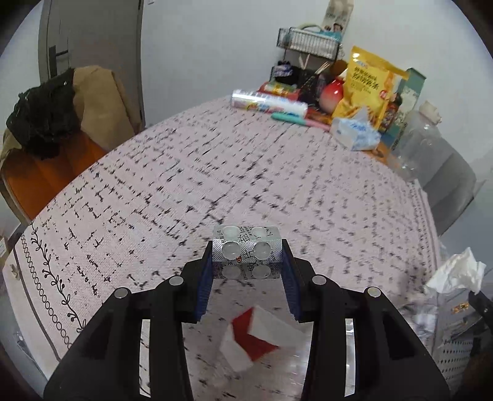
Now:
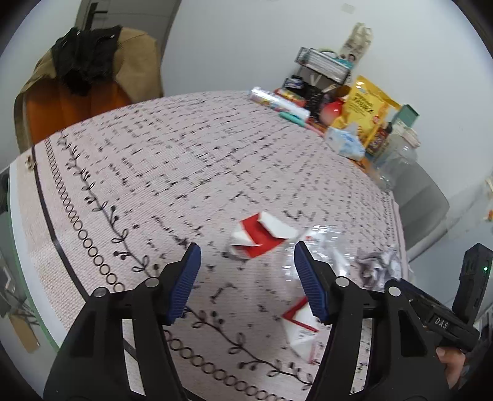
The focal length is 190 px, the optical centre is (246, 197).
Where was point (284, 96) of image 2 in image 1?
[273, 92]
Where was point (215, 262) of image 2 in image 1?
[207, 375]
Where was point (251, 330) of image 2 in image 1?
out of view
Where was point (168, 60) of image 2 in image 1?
[147, 78]
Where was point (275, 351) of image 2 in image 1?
out of view
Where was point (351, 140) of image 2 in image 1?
[363, 129]
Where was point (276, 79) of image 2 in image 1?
[261, 70]
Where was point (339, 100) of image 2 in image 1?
[338, 80]
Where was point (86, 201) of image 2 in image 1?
[70, 318]
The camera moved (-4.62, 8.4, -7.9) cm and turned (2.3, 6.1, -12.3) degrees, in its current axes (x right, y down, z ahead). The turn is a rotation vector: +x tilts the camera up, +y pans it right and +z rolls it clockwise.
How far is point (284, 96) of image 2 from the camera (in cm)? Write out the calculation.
Same point in image 1: (273, 92)
Lens distortion: too large to triangulate
Depth by eye ≈ 56.3 cm
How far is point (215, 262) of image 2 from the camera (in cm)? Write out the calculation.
Same point in image 1: (207, 375)
Lens distortion: too large to triangulate
Depth by eye ≈ 17.3 cm
